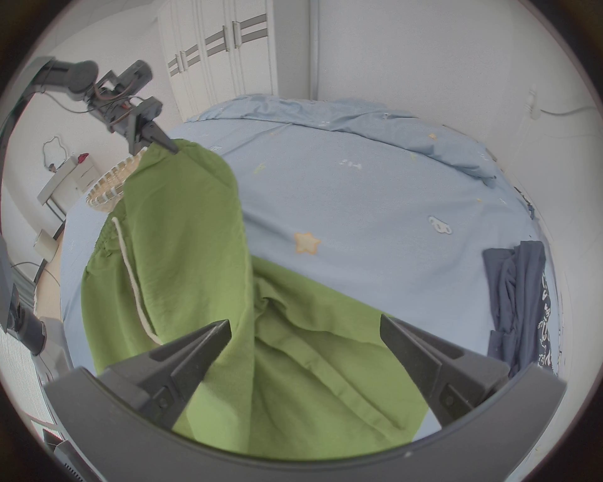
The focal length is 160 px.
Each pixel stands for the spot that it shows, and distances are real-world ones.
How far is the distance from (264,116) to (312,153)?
1.432ft

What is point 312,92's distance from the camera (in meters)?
1.19

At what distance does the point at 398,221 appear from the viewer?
0.775 feet

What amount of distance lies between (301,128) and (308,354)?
2.013 feet

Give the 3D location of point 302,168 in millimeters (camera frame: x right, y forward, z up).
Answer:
(4, 324, 153)

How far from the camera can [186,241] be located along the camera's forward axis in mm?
169

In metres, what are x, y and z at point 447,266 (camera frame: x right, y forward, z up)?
(0.214, 0.186, -0.036)

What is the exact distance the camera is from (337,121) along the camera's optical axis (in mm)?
471

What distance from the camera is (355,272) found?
188 millimetres

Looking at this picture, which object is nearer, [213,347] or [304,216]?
[213,347]

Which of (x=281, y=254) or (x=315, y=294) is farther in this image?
(x=281, y=254)

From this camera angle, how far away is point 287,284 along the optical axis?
15.6 centimetres

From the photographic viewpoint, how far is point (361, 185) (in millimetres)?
289

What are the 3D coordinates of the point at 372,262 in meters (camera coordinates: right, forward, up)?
(0.091, 0.195, -0.026)

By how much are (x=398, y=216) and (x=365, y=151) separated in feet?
0.80

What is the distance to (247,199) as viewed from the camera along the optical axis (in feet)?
0.88

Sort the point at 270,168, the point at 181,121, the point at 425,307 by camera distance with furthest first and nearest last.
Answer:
the point at 181,121
the point at 270,168
the point at 425,307

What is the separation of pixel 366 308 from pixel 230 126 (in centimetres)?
77.4

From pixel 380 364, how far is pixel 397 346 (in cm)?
8.5

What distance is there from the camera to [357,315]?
0.14m

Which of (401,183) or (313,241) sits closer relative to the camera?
(313,241)

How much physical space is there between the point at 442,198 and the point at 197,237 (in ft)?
1.47

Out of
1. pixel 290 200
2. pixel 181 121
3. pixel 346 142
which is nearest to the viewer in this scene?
pixel 290 200
